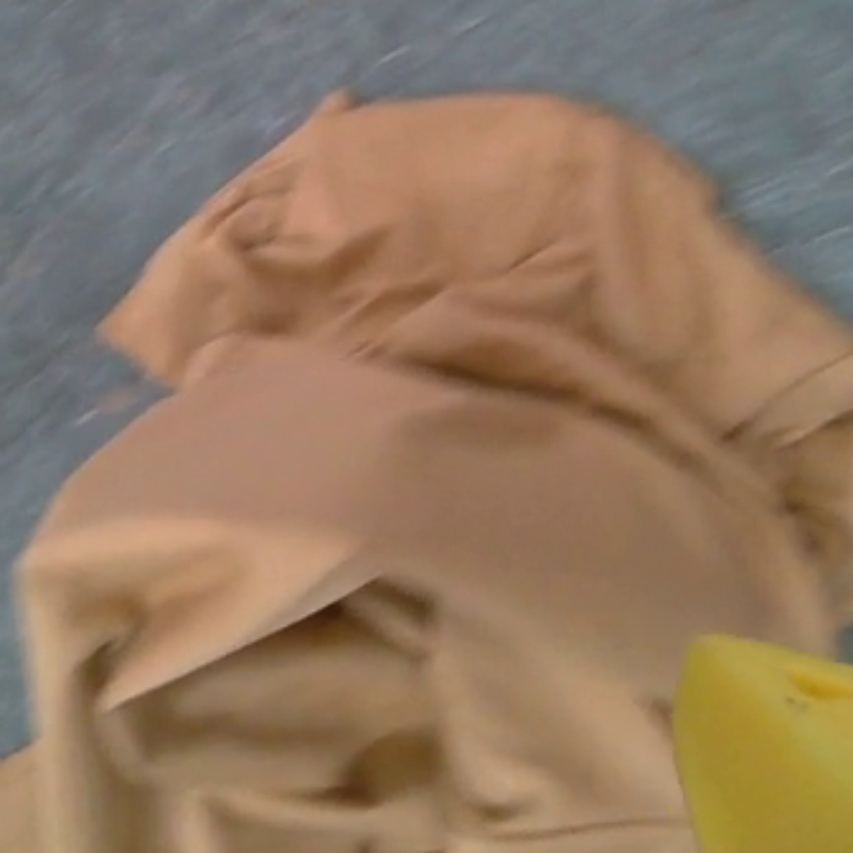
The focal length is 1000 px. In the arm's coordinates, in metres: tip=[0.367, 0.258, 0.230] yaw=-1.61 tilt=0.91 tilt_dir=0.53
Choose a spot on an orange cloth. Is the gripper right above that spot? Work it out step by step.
Orange cloth: at (506, 432)
Spot straight below the gripper: (769, 618)
Error right in the image ≈ -0.043 m
Error up in the image ≈ 0.045 m
Image right, in the arm's axes = (cos(yaw), sin(yaw)) = (cos(-1.61), sin(-1.61)) = (-0.039, -0.999)
Image up, in the arm's axes = (-sin(yaw), cos(yaw)) = (0.999, -0.039)
Move = error right * image right + error up * image up = -0.043 * (-0.039, -0.999) + 0.045 * (0.999, -0.039) = (0.047, 0.041) m
New position = tip + move = (0.367, 0.258) + (0.047, 0.041) = (0.414, 0.299) m
Distance to move = sqrt(0.047^2 + 0.041^2) = 0.062 m
Lined up (within 0.02 m)? 0.062 >= 0.02, so no
